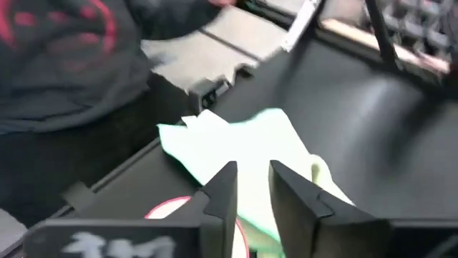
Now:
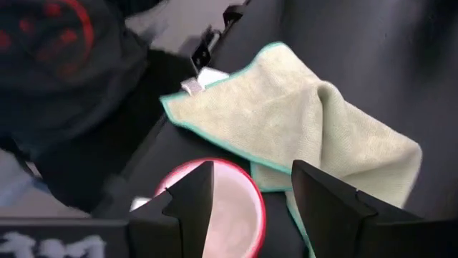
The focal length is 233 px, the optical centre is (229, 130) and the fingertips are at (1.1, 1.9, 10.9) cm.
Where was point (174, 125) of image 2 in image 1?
[165, 151]
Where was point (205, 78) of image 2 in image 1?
[205, 120]
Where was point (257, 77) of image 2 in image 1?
[255, 133]
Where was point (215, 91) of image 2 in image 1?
[212, 134]
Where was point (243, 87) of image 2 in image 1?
[239, 138]
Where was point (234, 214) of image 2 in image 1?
out of view
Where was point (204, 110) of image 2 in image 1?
[197, 147]
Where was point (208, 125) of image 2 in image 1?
[198, 162]
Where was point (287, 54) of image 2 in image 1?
[285, 122]
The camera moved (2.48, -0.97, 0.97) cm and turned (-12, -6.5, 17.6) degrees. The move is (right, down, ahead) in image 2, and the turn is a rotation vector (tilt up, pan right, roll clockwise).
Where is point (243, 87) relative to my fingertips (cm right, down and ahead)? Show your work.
Same point in image 1: (239, 138)
Lens distortion: small
Without the rotation = (239, 138) rotated by (12, 6.5, -17.6) degrees = (260, 82)
Disparity in x = 260 - 243 = 17 px
Pixels from centre = 260 - 229 = 31 px
Depth = (focal length * move right - pixels from centre * move ahead) / disparity = (233 * 2.48 - 31 * 0.97) / 17 = (577.84 - 30.07) / 17 = 547.77 / 17 = 32.2 cm
Right of the camera = (x - centre x) * depth / focal length = (243 - 229) * 32.2 / 233 = 1.9 cm
Down from the camera = (y - centre y) * depth / focal length = (87 - 130) * 32.2 / 233 = -5.9 cm
From the fingertips = (right, down, depth) - fingertips = (1.9, -5.9, 32.2) - (1.1, 1.9, 10.9) = (0.8, -7.8, 21.3) cm
Between the fingers? no
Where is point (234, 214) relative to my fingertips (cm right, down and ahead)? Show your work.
Same point in image 1: out of view, so can't triangulate
Depth by eye ~ 15.9 cm
Right of the camera = (x - centre x) * depth / focal length = (234 - 229) * 15.9 / 233 = 0.3 cm
Down from the camera = (y - centre y) * depth / focal length = (214 - 130) * 15.9 / 233 = 5.7 cm
From the fingertips = (right, down, depth) - fingertips = (0.3, 5.7, 15.9) - (1.1, 1.9, 10.9) = (-0.8, 3.8, 5.0) cm
Between the fingers? no
